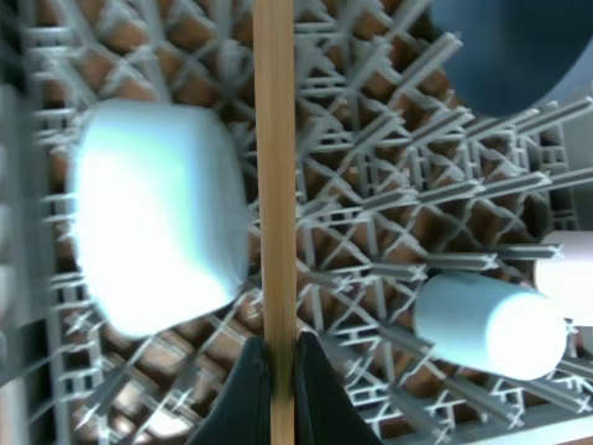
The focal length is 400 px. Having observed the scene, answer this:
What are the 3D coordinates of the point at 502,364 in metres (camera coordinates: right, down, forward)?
(0.131, 0.090, 0.259)

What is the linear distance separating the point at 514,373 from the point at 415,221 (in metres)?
0.142

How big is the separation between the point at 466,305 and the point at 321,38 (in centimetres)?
24.5

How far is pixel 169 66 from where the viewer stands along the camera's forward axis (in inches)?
12.92

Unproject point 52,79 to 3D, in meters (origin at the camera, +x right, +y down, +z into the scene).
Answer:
(-0.193, -0.113, 0.308)

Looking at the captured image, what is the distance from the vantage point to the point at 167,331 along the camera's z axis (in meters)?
0.318

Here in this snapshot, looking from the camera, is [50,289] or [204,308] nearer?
[204,308]

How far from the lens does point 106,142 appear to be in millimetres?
153

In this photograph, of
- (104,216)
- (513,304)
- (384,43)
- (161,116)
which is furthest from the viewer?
(384,43)

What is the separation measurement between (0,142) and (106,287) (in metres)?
0.174

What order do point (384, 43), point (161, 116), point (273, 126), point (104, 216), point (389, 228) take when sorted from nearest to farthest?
point (273, 126)
point (104, 216)
point (161, 116)
point (384, 43)
point (389, 228)

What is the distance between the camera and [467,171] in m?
0.359

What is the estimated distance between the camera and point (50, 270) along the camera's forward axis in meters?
0.293

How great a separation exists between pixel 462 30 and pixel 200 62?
0.209 meters

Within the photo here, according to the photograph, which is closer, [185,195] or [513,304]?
[185,195]

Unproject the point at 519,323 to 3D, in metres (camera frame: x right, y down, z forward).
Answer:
(0.141, 0.064, 0.256)

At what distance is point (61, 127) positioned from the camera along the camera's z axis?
30.6 cm

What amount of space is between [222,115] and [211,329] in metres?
0.178

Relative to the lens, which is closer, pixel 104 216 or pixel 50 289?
pixel 104 216

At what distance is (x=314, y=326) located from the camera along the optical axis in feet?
1.093

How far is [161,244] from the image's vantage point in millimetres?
152

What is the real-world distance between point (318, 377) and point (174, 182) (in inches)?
4.21

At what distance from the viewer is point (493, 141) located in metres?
0.374
